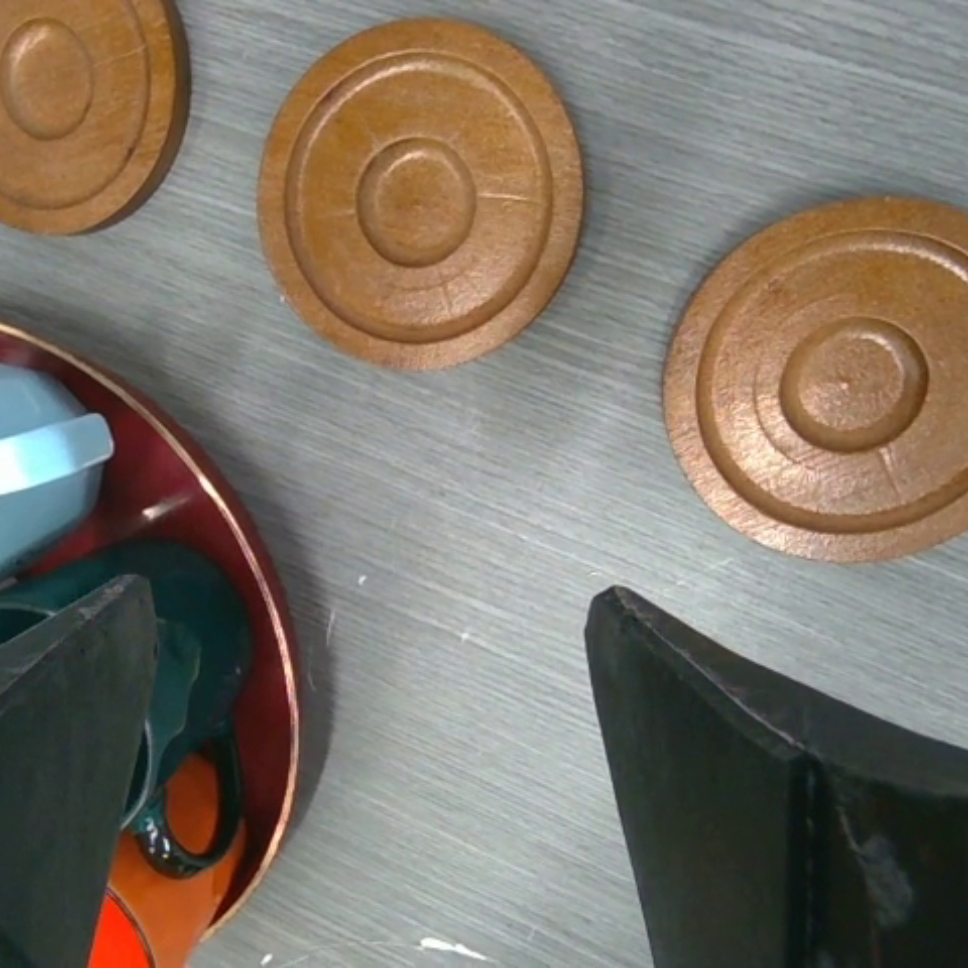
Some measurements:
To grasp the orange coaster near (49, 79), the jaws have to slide left.
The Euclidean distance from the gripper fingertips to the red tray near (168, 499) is 21 centimeters.
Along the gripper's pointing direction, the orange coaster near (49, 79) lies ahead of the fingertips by 23 centimeters.
